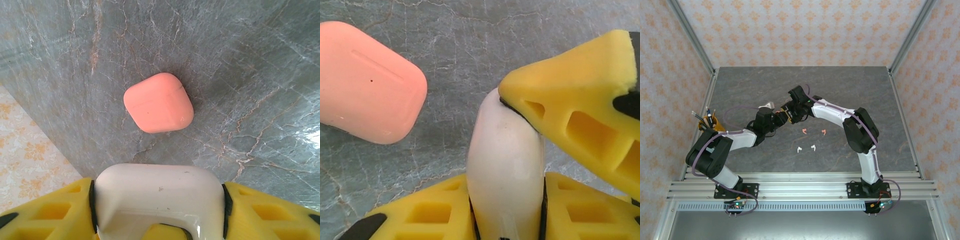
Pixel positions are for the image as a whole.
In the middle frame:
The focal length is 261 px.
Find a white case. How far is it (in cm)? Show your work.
Location: (506, 150)
Edge pixels: (466, 168), (544, 168)
Size in pixels = 544 − 466 = 78 px
Physical size ≈ 2.1 cm
Depth = focal length × physical size / size in pixels = 261 × 2.1 / 78 = 7.0 cm
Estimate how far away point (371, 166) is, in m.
0.13
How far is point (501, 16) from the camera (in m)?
0.23
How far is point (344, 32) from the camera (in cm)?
11.4
